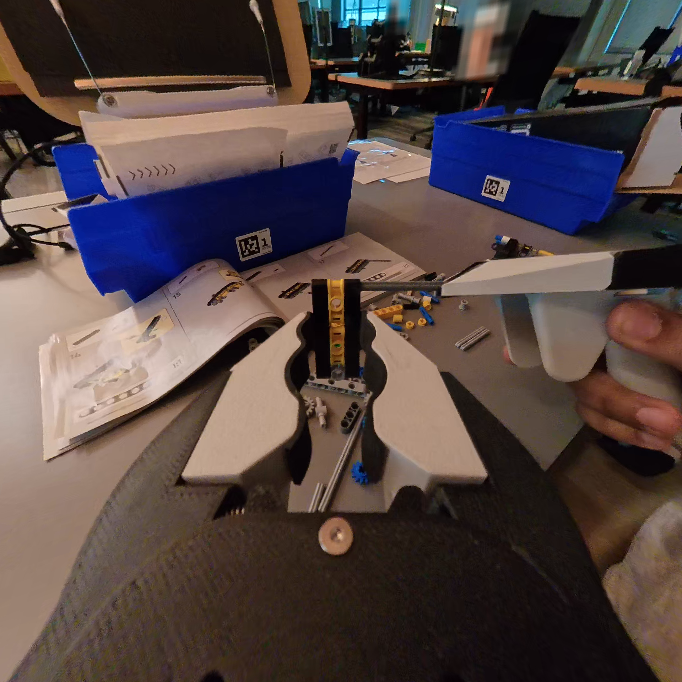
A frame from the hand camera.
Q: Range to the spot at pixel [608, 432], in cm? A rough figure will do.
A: I'd say 17 cm.
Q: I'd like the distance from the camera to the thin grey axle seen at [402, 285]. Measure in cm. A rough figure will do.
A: Its depth is about 14 cm.
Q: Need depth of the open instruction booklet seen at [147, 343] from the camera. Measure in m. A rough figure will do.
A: About 0.25 m from the camera.
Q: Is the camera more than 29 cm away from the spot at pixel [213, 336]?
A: Nope
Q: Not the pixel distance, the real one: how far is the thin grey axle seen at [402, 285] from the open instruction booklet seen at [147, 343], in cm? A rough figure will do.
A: They're about 22 cm apart.
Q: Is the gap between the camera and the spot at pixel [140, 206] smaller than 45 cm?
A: Yep
